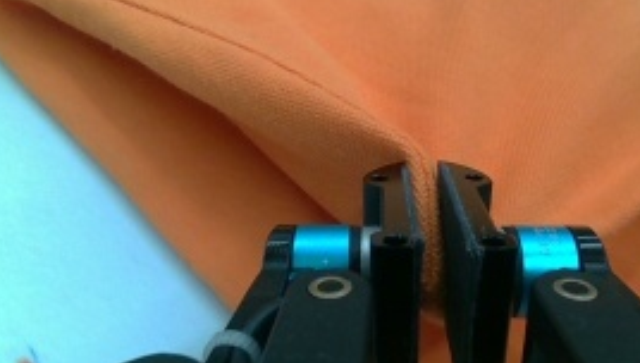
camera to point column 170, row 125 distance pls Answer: 15.9cm or so.
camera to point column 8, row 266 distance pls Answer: 14.0cm or so.
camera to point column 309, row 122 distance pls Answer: 11.3cm or so.
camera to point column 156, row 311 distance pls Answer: 13.2cm or so.
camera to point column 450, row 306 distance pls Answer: 9.3cm or so.
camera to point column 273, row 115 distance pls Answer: 11.8cm or so.
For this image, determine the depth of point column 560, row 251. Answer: Approximately 7.9cm.
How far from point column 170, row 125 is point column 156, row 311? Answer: It comes to 5.5cm.
